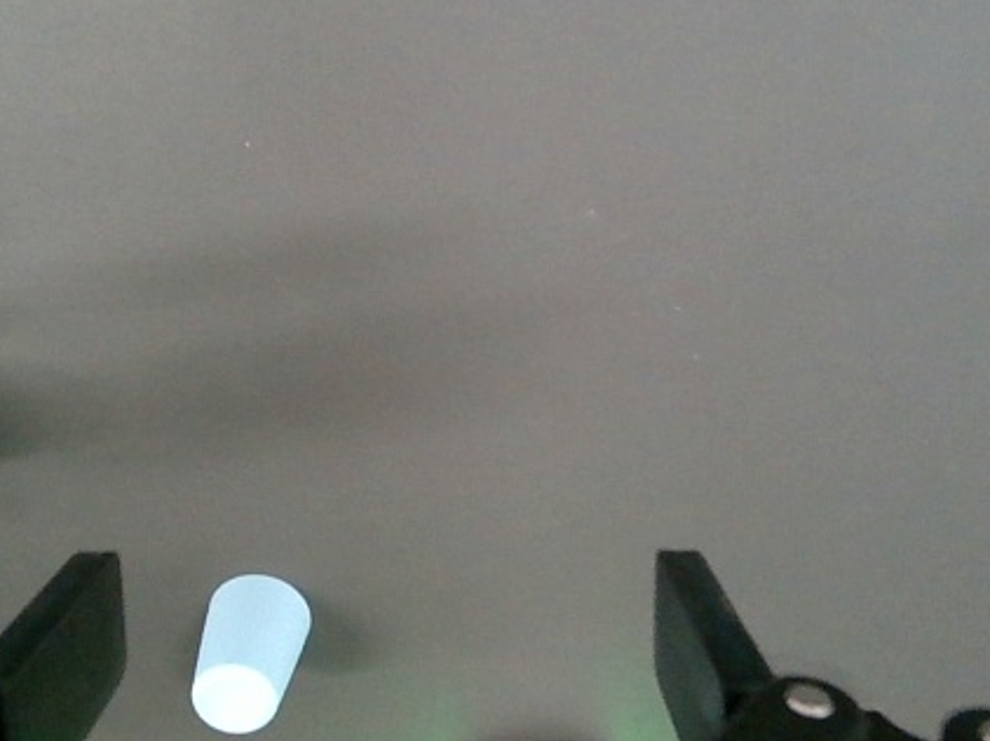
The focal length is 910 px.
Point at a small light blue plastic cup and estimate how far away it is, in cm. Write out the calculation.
Location: (254, 634)
Edges: (221, 731), (272, 577)
Apparent span = sqrt((272 - 221)^2 + (731 - 577)^2) = 162 px
True span ≈ 10.7 cm
Depth = focal length * true span / apparent span = 910 * 10.7 / 162 = 60.1 cm
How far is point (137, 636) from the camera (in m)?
0.685
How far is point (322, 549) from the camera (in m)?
0.658
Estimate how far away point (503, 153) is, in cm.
56.0
